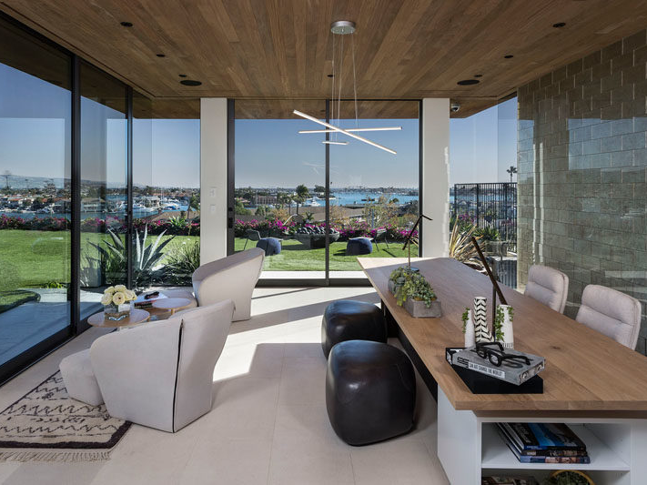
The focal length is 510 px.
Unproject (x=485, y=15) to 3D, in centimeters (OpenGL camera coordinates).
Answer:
(123, 173, -387)

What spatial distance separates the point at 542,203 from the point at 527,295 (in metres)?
2.70

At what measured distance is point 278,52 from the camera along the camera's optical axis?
193 inches

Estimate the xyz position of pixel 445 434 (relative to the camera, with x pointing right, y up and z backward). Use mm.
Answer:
(573, -903, -2390)

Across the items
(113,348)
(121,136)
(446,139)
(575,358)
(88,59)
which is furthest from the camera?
(446,139)

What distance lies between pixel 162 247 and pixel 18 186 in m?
3.53

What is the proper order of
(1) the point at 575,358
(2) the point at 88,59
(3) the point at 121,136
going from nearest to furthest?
(1) the point at 575,358, (2) the point at 88,59, (3) the point at 121,136

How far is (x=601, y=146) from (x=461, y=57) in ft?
5.20

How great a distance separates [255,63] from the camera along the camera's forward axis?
211 inches

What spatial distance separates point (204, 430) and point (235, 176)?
506 cm

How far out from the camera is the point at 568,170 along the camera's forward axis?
542 cm

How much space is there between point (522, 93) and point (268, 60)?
3309 mm

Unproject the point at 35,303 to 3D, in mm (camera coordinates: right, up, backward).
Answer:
(-2429, -513, -4283)

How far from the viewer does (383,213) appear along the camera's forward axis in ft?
25.3

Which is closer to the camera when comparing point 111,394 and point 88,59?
point 111,394

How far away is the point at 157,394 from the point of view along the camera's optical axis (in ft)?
9.57

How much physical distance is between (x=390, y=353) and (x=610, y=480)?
4.13 ft

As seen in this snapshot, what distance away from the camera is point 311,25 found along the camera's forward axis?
412 cm

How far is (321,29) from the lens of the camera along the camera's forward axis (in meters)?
4.23

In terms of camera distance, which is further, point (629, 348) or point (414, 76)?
point (414, 76)

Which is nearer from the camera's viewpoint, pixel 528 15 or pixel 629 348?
pixel 629 348

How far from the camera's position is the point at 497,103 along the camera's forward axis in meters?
7.38

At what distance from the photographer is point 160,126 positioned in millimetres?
7764
